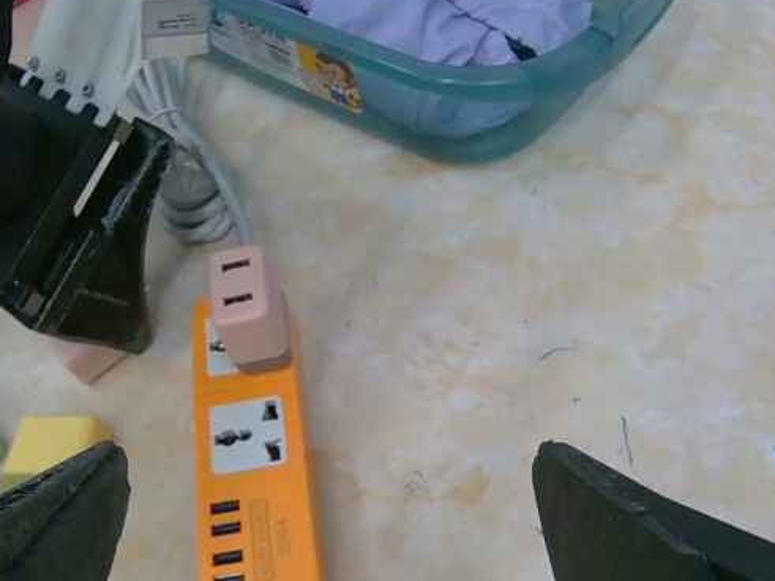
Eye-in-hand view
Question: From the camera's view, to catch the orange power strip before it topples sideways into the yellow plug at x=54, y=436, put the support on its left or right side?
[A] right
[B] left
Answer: B

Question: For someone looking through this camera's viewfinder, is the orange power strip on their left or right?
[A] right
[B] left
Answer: B

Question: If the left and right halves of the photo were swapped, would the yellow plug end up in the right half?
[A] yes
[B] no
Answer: A

